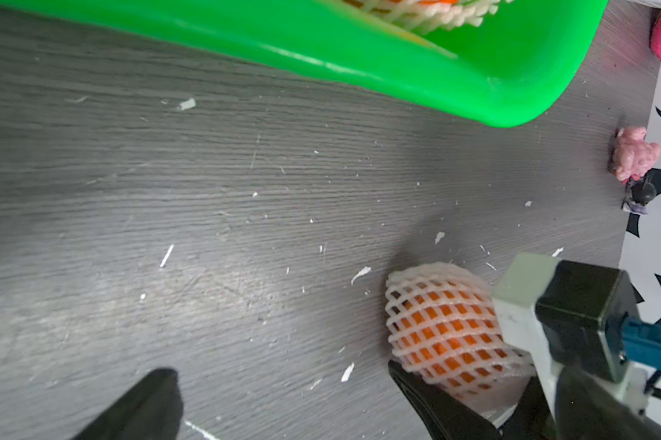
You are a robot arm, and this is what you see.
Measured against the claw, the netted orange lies right.
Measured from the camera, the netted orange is 22.4 cm away.
